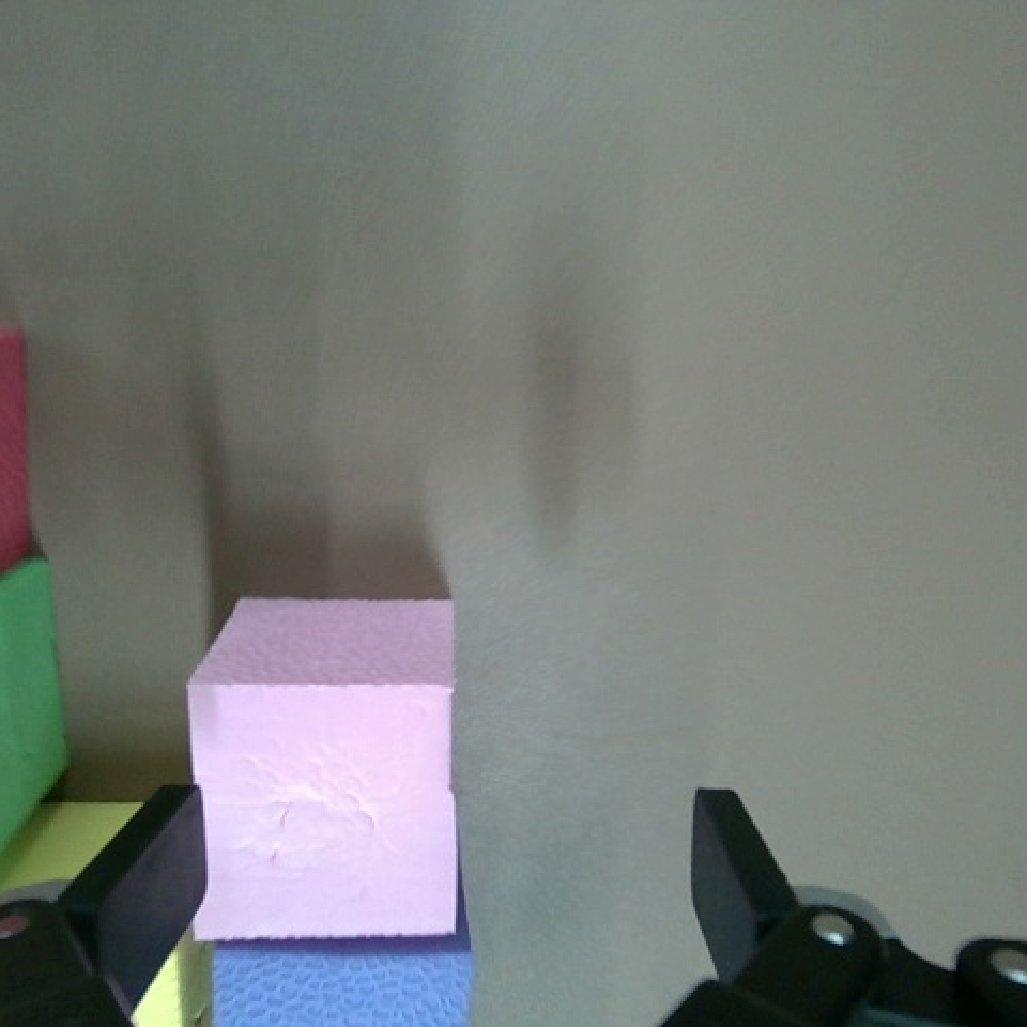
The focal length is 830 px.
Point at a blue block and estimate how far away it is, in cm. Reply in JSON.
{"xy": [349, 983], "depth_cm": 18.6}
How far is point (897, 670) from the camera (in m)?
0.253
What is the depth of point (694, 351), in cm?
22.6
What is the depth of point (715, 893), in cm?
13.4
